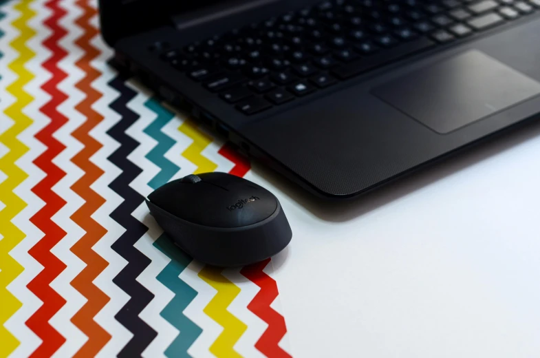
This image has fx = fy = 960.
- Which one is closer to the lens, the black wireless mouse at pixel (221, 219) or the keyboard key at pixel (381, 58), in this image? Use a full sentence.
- Of the black wireless mouse at pixel (221, 219) and the keyboard key at pixel (381, 58), nearest the camera position is the black wireless mouse.
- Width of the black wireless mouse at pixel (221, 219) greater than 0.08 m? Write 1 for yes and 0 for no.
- 0
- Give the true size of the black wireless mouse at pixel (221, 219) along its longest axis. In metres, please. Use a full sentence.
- The true length of the black wireless mouse at pixel (221, 219), not its pixel size, is 0.089 m.
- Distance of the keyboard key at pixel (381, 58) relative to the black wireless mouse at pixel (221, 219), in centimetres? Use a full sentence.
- The black wireless mouse at pixel (221, 219) and the keyboard key at pixel (381, 58) are 23.1 cm apart.
